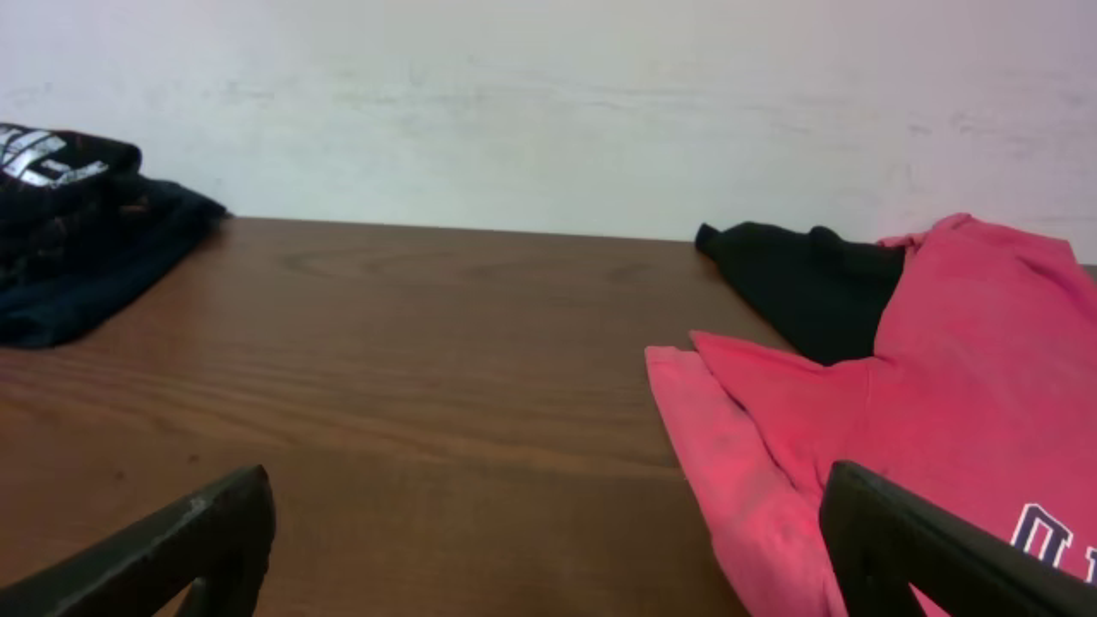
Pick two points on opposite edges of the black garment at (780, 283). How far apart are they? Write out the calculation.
Actual size ≈ 14.5 cm
Endpoints: (718, 266), (882, 312)
Apparent size = √((882 - 718)² + (312 - 266)²) = 170 px
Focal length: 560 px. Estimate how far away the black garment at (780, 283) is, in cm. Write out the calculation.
Distance = focal length × actual size / apparent size = 560 × 14.5 / 170 = 47.8 cm
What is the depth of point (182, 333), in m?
0.449
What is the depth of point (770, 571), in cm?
25.6
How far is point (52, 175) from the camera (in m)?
0.454
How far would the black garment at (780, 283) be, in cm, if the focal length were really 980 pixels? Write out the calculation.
Distance = focal length × actual size / apparent size = 980 × 14.5 / 170 = 83.6 cm
